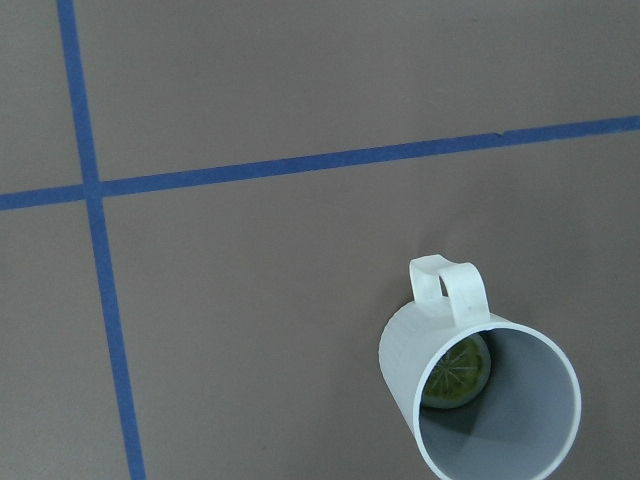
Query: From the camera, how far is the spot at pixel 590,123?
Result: That's 12.4 inches.
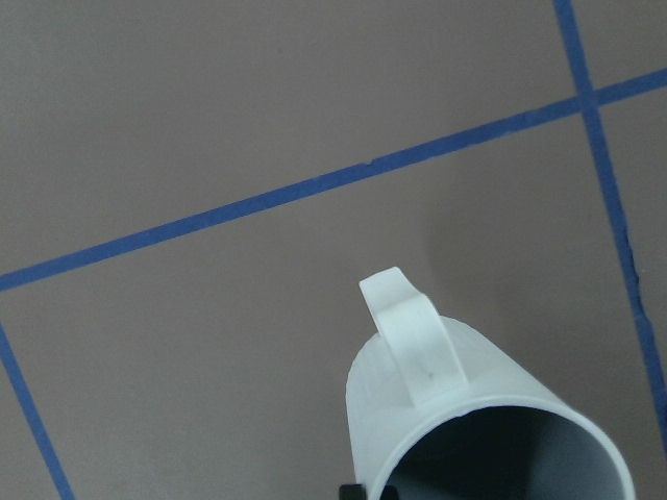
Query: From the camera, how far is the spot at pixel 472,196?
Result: That's 11.6 inches.
